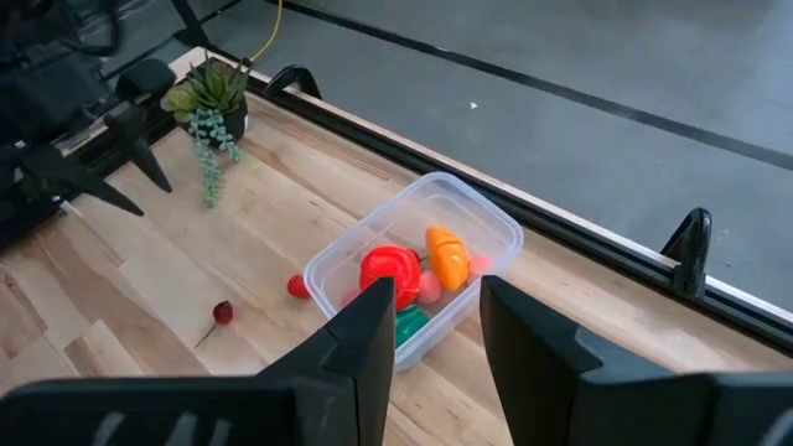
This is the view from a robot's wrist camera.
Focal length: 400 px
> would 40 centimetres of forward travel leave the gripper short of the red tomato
nope
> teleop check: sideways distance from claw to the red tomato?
Something like 2.5 centimetres to the left.
